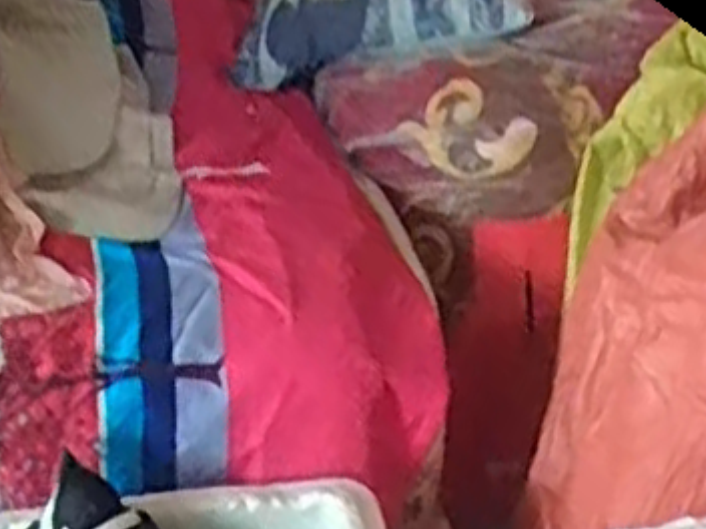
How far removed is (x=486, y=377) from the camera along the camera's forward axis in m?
1.209

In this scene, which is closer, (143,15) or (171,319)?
(171,319)

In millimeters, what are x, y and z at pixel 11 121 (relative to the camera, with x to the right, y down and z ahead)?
(-286, -120, 1105)

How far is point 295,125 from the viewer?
1.213 meters

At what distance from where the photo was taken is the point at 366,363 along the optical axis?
956mm

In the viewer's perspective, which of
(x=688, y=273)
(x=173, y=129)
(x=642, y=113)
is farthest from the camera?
(x=173, y=129)

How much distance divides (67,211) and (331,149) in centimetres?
26.6

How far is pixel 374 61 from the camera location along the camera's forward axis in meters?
1.237

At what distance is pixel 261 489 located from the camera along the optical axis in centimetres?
92.9

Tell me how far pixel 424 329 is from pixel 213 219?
18.9 cm

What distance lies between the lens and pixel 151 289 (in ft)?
3.220

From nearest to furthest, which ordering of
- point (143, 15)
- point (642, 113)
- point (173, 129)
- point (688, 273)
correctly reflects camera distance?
1. point (688, 273)
2. point (642, 113)
3. point (173, 129)
4. point (143, 15)

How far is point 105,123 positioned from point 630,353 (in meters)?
0.485

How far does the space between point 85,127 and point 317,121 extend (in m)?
0.218

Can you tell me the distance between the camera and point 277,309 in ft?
3.116

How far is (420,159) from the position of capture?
3.827 feet

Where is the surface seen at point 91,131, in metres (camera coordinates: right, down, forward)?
(-0.222, -0.113, 1.125)

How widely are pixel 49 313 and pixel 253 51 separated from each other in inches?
17.38

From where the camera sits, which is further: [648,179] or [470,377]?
[470,377]

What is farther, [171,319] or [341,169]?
[341,169]

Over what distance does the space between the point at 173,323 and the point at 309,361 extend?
104mm

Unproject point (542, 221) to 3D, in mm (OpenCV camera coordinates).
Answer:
(164, -37, 1163)

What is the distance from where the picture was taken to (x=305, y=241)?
1030 millimetres
